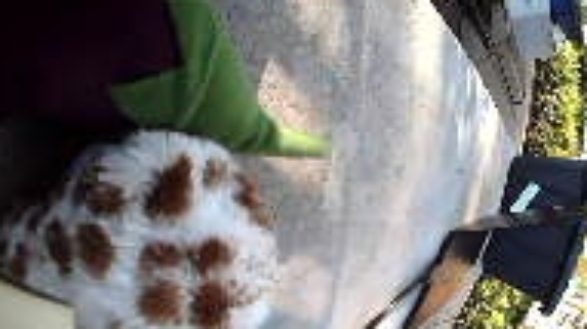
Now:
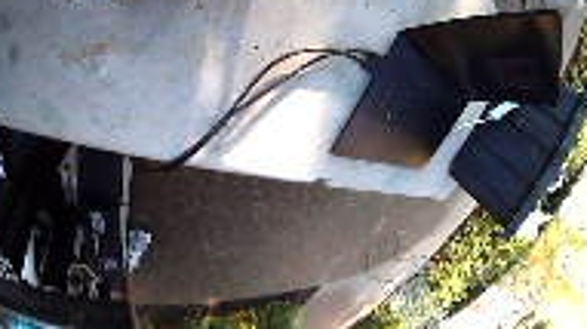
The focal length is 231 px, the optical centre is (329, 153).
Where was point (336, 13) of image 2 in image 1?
[402, 263]
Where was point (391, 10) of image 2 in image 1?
[440, 221]
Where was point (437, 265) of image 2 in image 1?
[474, 309]
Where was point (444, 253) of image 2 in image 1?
[476, 297]
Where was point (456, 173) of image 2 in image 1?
[489, 270]
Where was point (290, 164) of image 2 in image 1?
out of view
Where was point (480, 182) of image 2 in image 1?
[515, 274]
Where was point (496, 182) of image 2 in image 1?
[529, 271]
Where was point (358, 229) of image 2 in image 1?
hidden
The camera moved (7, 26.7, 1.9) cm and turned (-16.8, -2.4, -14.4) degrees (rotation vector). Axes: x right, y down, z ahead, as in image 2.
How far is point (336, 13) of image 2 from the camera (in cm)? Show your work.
Match in image 1: (402, 263)
Lens distortion: too large to triangulate
Depth by eye ≈ 28.4 cm
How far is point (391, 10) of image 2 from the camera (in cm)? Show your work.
Match in image 1: (440, 221)
Lens distortion: too large to triangulate
Depth by eye ≈ 32.0 cm
